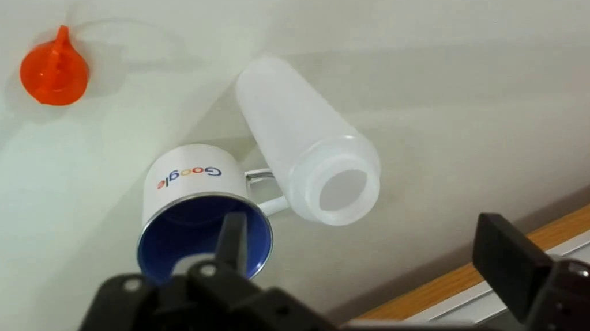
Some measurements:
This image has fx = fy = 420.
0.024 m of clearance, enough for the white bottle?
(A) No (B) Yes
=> (A) No
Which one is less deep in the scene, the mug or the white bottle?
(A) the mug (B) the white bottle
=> (B) the white bottle
